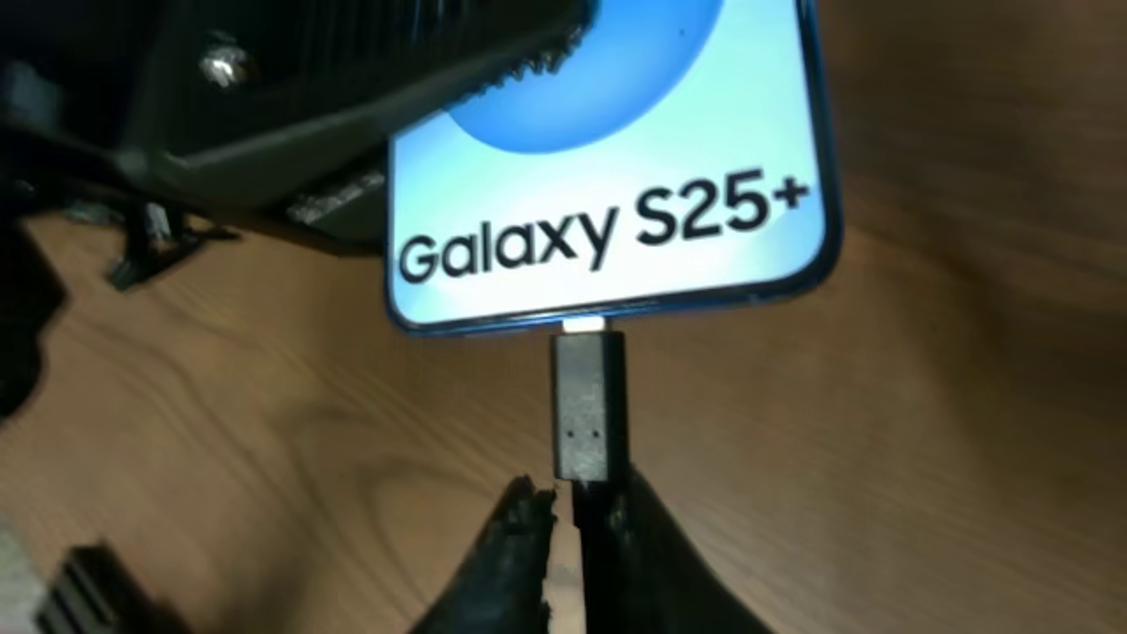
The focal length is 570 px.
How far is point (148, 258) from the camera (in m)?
0.140
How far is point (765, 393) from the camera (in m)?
0.268
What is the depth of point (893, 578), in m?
0.225
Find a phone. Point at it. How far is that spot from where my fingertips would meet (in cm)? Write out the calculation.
Where the fingertips would meet: at (556, 524), depth ~ 9.5 cm
Phone: at (617, 191), depth ~ 8.4 cm
Forward = object depth - fingertip depth = 8.4 - 9.5 = -1.1 cm
Right of the fingertips ~ 0.9 cm
Down from the fingertips ~ -5.3 cm
Total distance = sqrt(forward**2 + right**2 + down**2) = sqrt((-1.1)**2 + 0.9**2 + (-5.3)**2) = 5.5 cm
